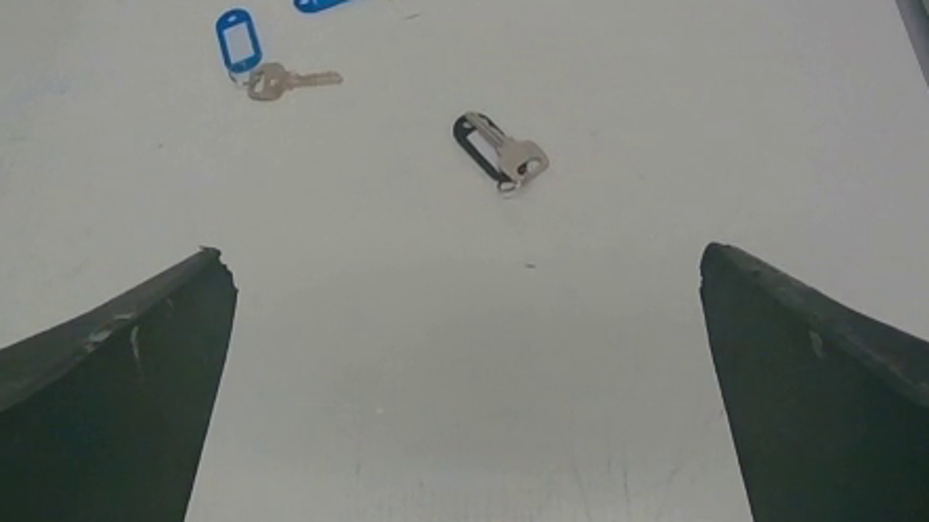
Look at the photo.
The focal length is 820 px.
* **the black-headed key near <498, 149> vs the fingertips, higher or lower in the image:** Higher.
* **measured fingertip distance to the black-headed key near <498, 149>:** 11 in.
